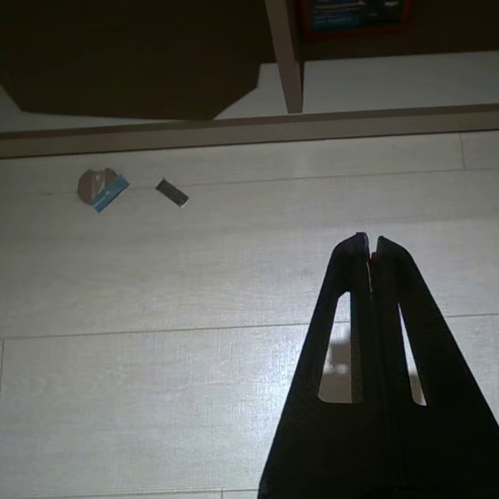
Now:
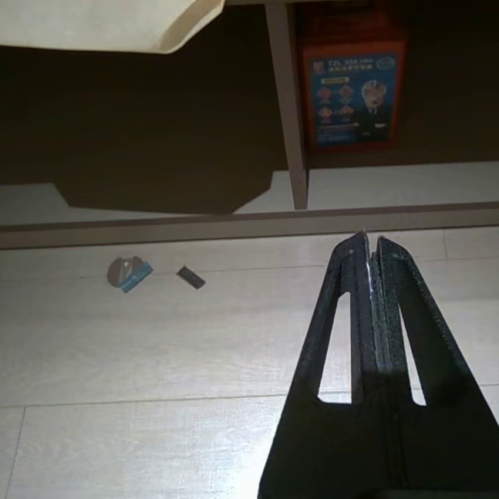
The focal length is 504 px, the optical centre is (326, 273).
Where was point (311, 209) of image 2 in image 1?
[307, 112]
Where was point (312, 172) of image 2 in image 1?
[308, 65]
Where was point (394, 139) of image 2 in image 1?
[408, 21]
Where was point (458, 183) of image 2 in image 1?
[483, 79]
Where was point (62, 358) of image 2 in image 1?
[37, 286]
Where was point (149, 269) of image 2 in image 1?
[124, 183]
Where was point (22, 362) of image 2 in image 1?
out of view
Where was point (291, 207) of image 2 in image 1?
[283, 111]
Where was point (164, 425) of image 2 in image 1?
[153, 358]
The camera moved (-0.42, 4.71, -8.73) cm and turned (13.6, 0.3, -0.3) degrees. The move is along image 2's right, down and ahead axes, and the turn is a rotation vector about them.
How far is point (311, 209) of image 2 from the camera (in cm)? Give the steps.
Same point in image 1: (307, 112)
Lens distortion: small
Corrected for the turn = (307, 112) rotated by (-13.6, -0.3, 0.3) degrees = (306, 237)
Parallax in y = 237 - 209 = 28 px
Pixels from centre = 237 - 273 = -36 px
Depth = (focal length × move down - pixels from centre × move ahead) / parallax = (504 × 4.71 - (-36) × (-8.73)) / 28 = (2373.84 - 314.28) / 28 = 2059.56 / 28 = 73.6 cm
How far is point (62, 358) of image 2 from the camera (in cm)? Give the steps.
Same point in image 1: (37, 286)
Lens distortion: small
Corrected for the turn = (37, 286) rotated by (-13.6, -0.3, 0.3) degrees = (23, 407)
Parallax in y = 407 - 358 = 49 px
Pixels from centre = 407 - 273 = 134 px
Depth = (focal length × move down - pixels from centre × move ahead) / parallax = (504 × 4.71 - 134 × (-8.73)) / 49 = (2373.84 - (-1169.82)) / 49 = 3543.66 / 49 = 72.3 cm
